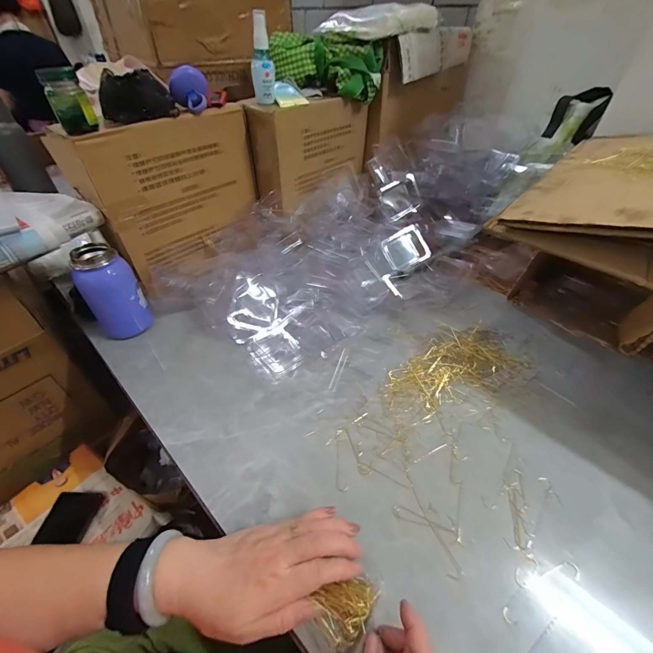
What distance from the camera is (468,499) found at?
35.3cm

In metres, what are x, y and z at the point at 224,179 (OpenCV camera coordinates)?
(-0.191, -0.275, 0.598)

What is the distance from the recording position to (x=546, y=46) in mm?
721

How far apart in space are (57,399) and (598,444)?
2.969 feet

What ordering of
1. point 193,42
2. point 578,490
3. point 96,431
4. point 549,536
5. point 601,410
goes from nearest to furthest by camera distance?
point 549,536
point 578,490
point 601,410
point 193,42
point 96,431

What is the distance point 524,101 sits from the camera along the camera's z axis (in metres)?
0.780

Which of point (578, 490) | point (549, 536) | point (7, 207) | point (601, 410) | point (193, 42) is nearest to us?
point (549, 536)

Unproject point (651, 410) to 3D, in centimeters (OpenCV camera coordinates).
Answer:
(45.5, 11.8, 44.5)

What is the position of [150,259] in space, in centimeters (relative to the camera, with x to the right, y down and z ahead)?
(-31.5, -12.0, 57.0)

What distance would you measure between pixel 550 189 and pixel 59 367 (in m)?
0.876

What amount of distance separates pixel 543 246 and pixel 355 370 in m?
0.305

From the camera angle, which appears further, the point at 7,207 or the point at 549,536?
the point at 7,207

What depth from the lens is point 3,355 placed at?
522 millimetres

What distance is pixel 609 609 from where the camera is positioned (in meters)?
0.288

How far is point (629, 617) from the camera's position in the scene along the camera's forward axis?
0.936 ft

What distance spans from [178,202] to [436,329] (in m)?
0.500

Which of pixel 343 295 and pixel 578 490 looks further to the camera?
pixel 343 295

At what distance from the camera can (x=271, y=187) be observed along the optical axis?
0.626 metres

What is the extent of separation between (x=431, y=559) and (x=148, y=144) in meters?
0.642

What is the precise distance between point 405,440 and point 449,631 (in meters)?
0.174

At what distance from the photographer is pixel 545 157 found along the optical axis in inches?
27.39

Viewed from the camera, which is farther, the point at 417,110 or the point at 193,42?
the point at 417,110

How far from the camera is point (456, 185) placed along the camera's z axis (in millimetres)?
813
